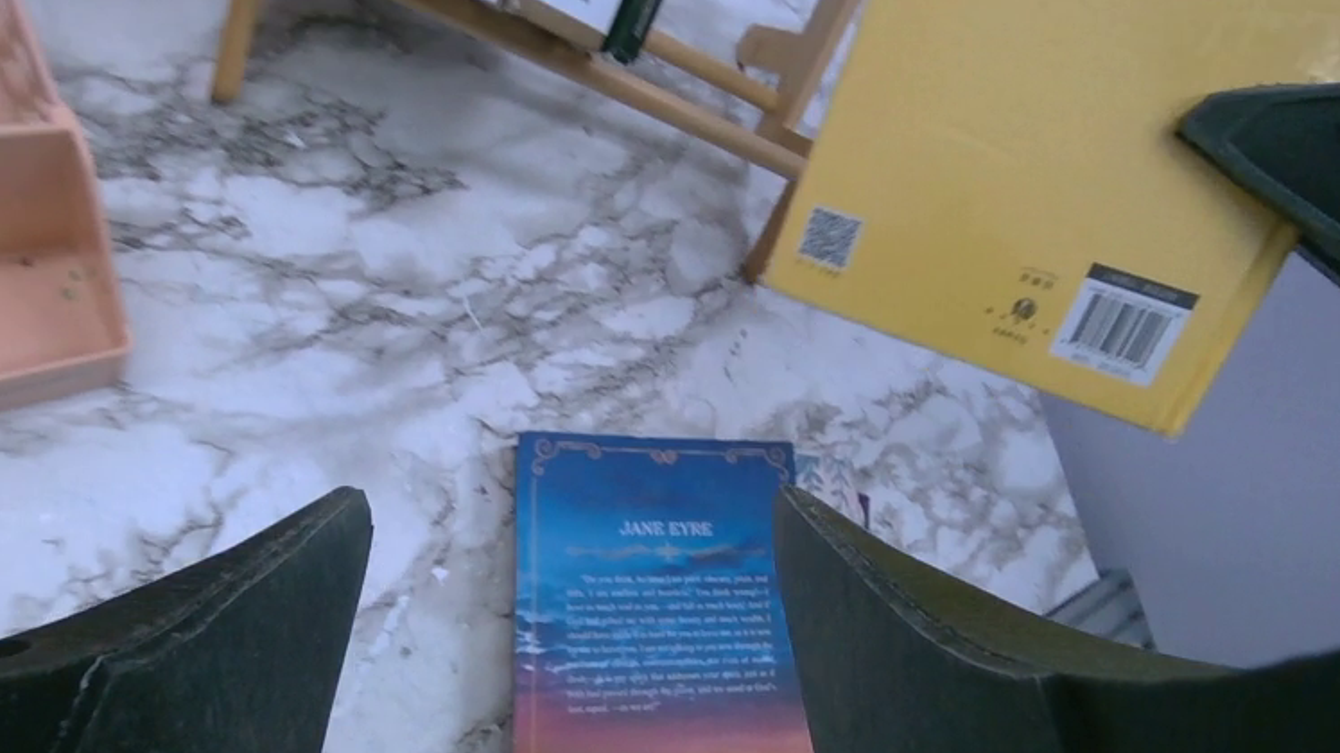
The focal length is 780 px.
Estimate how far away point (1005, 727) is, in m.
0.065
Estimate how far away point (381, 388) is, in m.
0.374
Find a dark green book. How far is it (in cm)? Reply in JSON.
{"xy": [639, 6], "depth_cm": 32.1}
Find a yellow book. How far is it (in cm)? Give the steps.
Position in the image: (1014, 226)
Edges: (852, 51), (1251, 197)
Apparent size = √((1251 - 852)² + (197 - 51)²) = 425 px
Physical size ≈ 13.0 cm
Depth = focal length × physical size / apparent size = 780 × 13.0 / 425 = 23.9 cm
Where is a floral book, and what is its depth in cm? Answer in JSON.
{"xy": [659, 714], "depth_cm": 35.3}
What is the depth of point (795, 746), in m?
0.363
